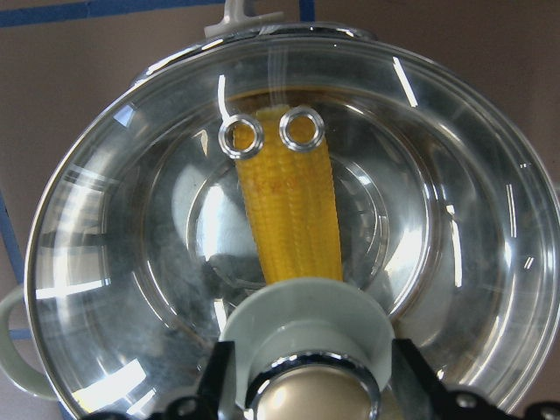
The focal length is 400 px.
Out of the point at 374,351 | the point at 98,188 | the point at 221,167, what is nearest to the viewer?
the point at 374,351

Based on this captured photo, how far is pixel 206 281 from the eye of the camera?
0.27 m

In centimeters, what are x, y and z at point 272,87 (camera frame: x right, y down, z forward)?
(-0.6, -5.3, 17.7)

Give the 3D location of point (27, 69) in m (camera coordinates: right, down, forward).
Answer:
(-0.174, -0.093, 0.272)

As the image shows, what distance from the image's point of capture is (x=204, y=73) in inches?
6.49

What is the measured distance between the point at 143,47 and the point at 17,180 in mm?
137

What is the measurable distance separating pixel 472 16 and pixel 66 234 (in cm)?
27.9

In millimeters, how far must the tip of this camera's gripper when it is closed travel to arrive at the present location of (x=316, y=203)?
84

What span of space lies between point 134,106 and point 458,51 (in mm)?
224

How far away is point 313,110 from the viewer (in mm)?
199

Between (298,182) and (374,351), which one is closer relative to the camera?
(374,351)

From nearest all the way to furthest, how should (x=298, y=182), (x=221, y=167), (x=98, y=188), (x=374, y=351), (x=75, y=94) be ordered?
(x=374, y=351) → (x=98, y=188) → (x=298, y=182) → (x=221, y=167) → (x=75, y=94)

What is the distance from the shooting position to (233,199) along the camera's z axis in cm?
26.5

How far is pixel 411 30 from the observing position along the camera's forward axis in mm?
273

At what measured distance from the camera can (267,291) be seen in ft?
0.49

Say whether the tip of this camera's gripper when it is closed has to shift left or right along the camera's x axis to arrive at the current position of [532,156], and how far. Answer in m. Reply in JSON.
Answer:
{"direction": "right", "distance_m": 0.094}

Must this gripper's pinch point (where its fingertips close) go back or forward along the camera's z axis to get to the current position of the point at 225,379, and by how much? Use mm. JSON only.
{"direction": "back", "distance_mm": 35}

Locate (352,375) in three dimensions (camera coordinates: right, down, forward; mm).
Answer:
(21, 54, 129)

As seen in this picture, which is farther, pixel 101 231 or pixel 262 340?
pixel 101 231

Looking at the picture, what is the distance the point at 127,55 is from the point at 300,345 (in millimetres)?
230

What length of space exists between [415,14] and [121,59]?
20.0 cm

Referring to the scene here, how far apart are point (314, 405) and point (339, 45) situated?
0.434 ft

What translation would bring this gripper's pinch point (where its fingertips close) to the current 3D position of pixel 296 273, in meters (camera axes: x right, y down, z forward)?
(-0.005, -0.024, 0.061)

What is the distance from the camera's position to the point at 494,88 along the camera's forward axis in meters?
0.29

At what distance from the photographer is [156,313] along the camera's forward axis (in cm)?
23.4

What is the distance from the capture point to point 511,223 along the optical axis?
0.19 m

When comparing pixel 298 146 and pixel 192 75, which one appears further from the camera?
pixel 298 146
